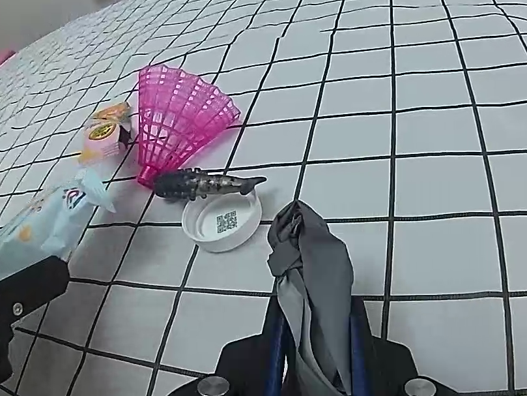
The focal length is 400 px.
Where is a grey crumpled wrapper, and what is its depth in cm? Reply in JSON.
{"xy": [313, 290], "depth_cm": 11.2}
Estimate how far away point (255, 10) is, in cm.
38.3
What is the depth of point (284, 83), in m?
0.268
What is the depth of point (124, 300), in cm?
18.3
